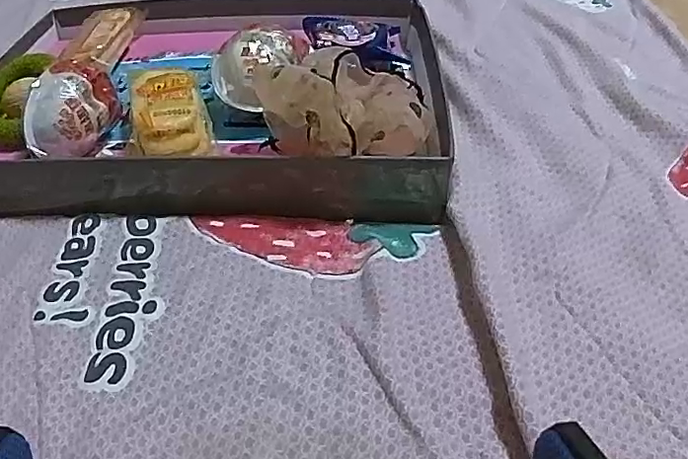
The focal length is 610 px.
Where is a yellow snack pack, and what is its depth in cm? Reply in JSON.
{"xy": [169, 106], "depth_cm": 31.7}
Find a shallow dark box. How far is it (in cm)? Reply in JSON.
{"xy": [382, 191], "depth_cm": 28.2}
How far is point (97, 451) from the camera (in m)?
0.190
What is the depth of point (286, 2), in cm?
44.7
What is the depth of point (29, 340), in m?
0.235
